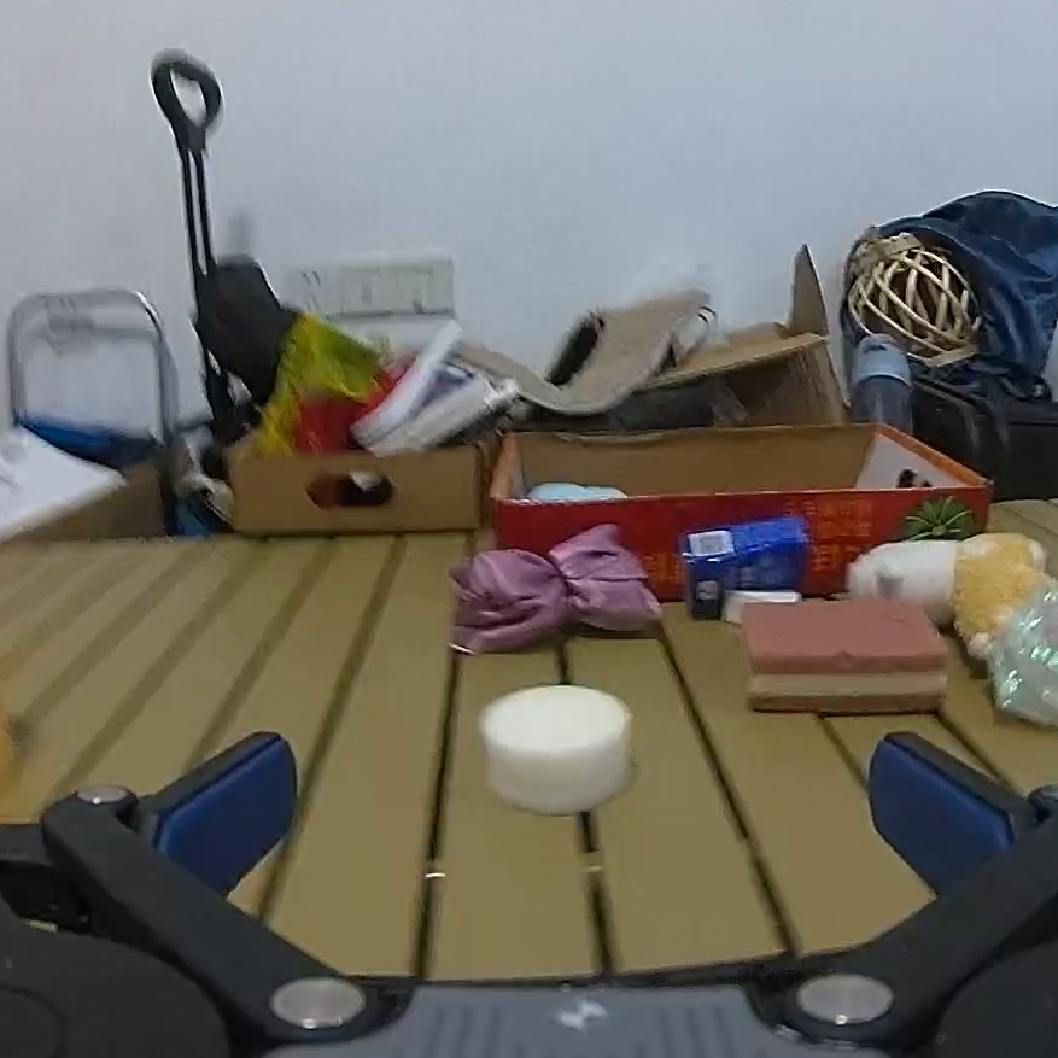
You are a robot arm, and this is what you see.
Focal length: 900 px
If the white round sponge were perfectly sharp in this shot, would any blur on the purple fabric bow come from it being in front of the focus or behind the focus?
behind the focus
If a robot cleared objects in order of distance from the camera, nearest first, would the white round sponge be cleared before the purple fabric bow?
yes
